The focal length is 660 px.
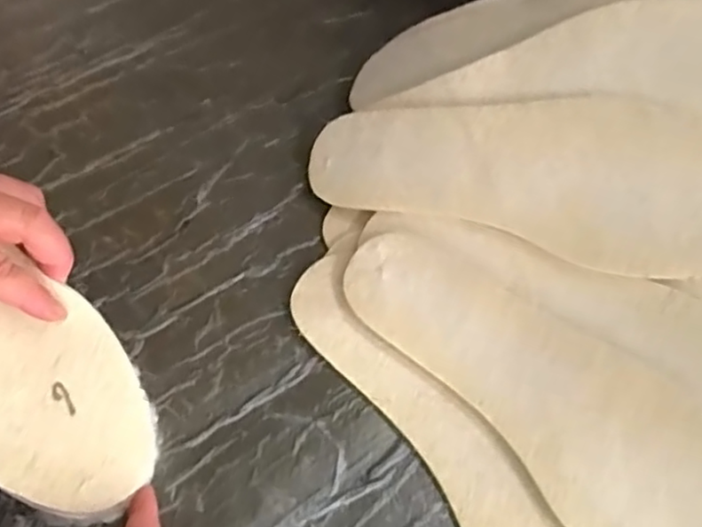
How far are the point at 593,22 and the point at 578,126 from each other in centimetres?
6.2

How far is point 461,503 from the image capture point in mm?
362

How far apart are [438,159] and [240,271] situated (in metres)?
0.145

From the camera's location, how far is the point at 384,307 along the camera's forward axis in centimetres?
39.9

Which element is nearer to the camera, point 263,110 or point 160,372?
point 160,372

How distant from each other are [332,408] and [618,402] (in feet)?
0.513

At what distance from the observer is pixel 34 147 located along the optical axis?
0.456 meters

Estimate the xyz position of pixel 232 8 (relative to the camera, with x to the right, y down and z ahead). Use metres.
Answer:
(-0.098, -0.211, 0.548)

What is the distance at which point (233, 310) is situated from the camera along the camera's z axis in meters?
0.410

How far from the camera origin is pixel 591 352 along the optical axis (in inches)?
14.77

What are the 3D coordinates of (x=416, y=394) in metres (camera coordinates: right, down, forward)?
(0.038, 0.076, 0.384)

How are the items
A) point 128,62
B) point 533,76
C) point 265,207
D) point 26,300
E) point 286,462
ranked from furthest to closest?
1. point 128,62
2. point 265,207
3. point 533,76
4. point 286,462
5. point 26,300

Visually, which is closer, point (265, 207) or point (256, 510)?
point (256, 510)

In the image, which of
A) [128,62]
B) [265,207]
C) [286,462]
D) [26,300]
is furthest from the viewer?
[128,62]

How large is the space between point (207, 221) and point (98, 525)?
20.1 centimetres

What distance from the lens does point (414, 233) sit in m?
0.418

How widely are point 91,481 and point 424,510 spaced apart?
0.579ft

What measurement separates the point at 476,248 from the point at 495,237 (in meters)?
0.013

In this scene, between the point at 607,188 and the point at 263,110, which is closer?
the point at 607,188

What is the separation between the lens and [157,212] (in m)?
0.440

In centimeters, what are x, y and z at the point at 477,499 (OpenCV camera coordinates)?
(6.8, 12.9, 36.1)

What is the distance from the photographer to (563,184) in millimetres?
393

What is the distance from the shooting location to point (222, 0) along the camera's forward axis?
0.549m
